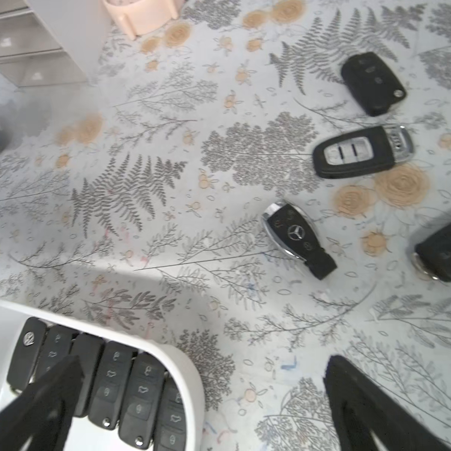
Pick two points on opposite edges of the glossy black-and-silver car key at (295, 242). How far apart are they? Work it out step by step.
Actual size ≈ 3.1 cm
Endpoints: (284, 252), (313, 228)
Size in pixels = √((313 - 284)² + (252 - 228)²) = 38 px
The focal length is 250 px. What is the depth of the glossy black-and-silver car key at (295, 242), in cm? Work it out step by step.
Depth = focal length × actual size / size in pixels = 250 × 3.1 / 38 = 20.4 cm
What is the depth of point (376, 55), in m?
0.24
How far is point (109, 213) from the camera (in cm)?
30.0
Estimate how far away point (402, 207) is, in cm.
21.3
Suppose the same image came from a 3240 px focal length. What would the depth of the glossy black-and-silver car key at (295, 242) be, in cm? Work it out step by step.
Depth = focal length × actual size / size in pixels = 3240 × 3.1 / 38 = 264.3 cm
